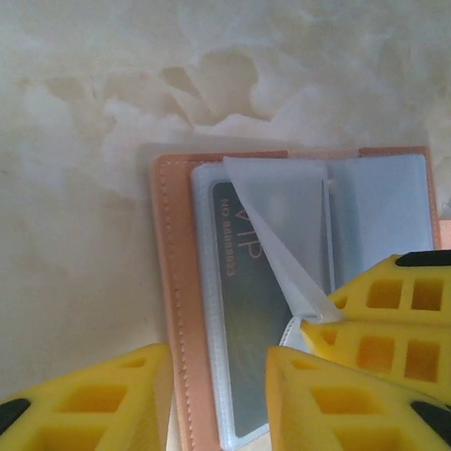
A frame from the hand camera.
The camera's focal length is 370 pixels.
Prompt: Find: distance between gripper tips and the grey credit card near <246, 290>. (in centimetres) Tell me briefly.
Response: approx 3 centimetres

Prompt: Find: distance between gripper tips and the card holder near <171, 244>. (in centimetres) Tell me briefly.
Response: approx 4 centimetres

